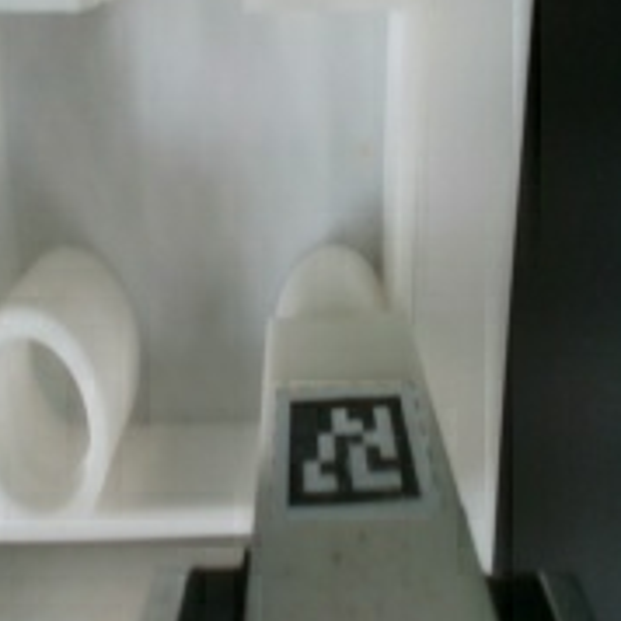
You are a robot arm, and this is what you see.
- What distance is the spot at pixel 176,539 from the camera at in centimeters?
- 15.5 cm.
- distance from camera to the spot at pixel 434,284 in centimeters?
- 11.7 cm.
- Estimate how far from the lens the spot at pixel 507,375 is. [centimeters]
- 15.2 cm.
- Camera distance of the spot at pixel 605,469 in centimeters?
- 15.8 cm.
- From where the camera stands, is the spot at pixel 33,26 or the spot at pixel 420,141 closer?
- The spot at pixel 420,141.
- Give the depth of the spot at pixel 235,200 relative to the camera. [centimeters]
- 14.2 cm.
